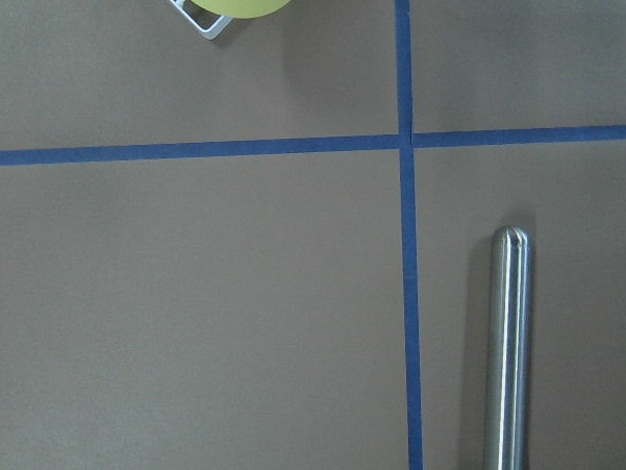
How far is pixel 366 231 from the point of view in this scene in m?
0.33

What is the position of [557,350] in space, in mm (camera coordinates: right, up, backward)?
(173, -82, -341)

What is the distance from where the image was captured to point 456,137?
330 mm

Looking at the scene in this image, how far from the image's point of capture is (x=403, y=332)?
338 millimetres

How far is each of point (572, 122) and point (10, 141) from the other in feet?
1.25

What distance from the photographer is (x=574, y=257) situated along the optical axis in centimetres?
33.6

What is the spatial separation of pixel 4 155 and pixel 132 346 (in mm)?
155

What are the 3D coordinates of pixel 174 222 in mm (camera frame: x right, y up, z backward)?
(-95, 9, -331)

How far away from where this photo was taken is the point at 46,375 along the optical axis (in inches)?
13.27

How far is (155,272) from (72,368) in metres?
0.09

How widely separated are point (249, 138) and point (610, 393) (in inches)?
12.29

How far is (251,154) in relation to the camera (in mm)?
329

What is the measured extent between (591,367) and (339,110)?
253mm

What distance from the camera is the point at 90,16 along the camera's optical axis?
0.32 m

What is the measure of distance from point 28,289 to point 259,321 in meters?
0.16

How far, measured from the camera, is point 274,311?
336 mm

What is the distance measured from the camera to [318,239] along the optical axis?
333 mm

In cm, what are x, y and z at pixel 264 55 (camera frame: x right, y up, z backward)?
(-3.3, 12.0, -32.5)
